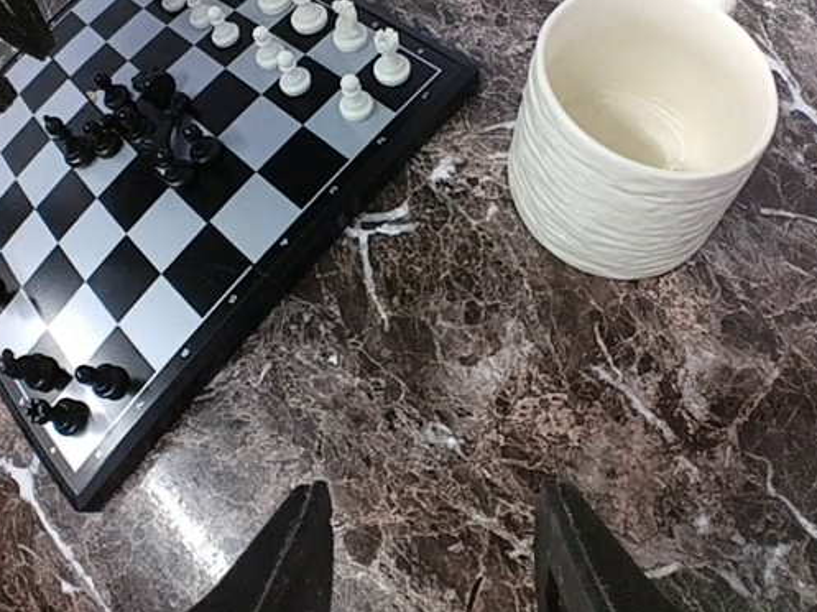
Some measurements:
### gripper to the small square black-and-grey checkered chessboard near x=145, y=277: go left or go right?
Left!

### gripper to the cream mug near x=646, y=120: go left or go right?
Right!

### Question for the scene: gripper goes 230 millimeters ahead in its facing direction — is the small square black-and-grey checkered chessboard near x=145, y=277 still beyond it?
No

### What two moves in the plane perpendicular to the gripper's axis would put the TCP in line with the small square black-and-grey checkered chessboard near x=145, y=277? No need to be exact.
Move the gripper 0.13 meters to the left and 0.04 meters down.

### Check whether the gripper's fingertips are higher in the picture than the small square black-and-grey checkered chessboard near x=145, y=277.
No.

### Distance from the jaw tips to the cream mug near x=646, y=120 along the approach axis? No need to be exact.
Roughly 0.18 meters ahead of the tips.

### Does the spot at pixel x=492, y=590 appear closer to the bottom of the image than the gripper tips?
Yes.

